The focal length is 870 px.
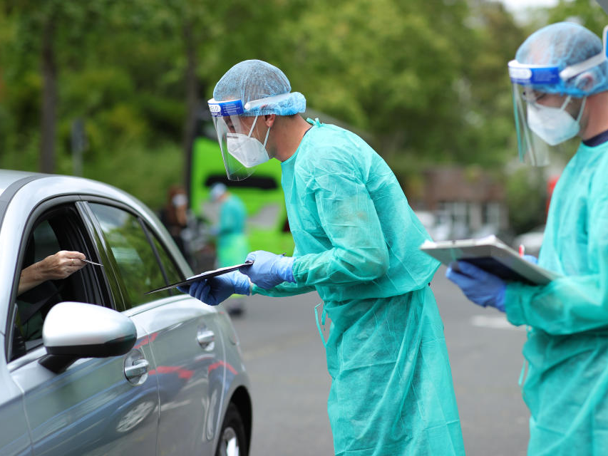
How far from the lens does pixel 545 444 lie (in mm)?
2367

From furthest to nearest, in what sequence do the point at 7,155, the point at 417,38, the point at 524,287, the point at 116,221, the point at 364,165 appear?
the point at 417,38 → the point at 7,155 → the point at 116,221 → the point at 364,165 → the point at 524,287

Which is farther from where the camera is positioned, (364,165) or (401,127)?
(401,127)

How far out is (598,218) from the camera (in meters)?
2.20

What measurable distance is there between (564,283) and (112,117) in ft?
117

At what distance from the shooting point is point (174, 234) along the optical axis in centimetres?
1510

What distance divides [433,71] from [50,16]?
33483 millimetres

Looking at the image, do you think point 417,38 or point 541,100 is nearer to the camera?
point 541,100

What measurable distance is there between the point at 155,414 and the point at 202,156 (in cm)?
1458

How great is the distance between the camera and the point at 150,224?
13.0 feet

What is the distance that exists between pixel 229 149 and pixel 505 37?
197 ft

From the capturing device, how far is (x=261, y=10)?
22906 millimetres

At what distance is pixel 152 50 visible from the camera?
123ft

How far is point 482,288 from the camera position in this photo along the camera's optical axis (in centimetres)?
236

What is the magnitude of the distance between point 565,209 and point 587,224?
0.09m

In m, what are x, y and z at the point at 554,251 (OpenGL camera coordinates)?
(0.69, -0.07, -2.41)

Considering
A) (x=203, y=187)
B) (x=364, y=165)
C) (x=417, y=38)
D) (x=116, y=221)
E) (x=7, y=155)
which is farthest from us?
(x=417, y=38)

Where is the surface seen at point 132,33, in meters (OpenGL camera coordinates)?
(-3.91, 4.44, -19.80)

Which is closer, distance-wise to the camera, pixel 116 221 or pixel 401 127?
pixel 116 221

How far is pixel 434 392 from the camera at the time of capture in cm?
293

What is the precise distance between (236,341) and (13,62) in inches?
735

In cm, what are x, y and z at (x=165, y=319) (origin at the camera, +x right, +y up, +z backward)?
(-55, -36, -344)

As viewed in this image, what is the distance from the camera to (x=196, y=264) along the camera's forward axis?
16937 mm
